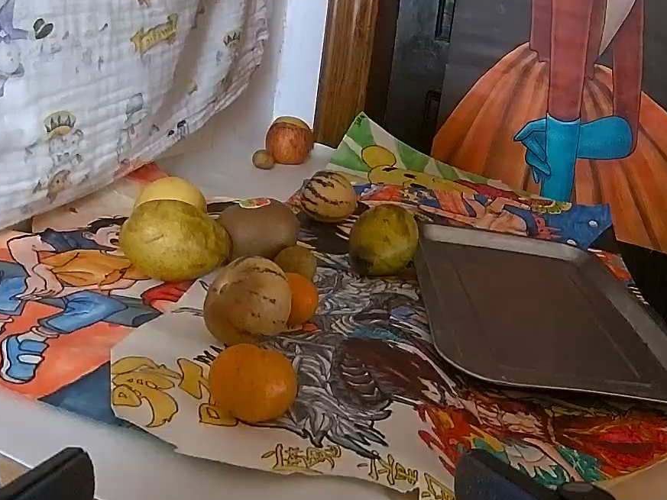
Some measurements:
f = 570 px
Q: depth of the metal tray
Answer in inches.
A: About 15.8 inches.
Q: Which lies at the greater depth: the orange dress or the orange fruit seen at column 254, row 384?
A: The orange dress is deeper.
Q: Teleop here, how wide is the orange fruit seen at column 254, row 384 so I can set the jaws, in inches?
A: I'd say 1.5 inches.
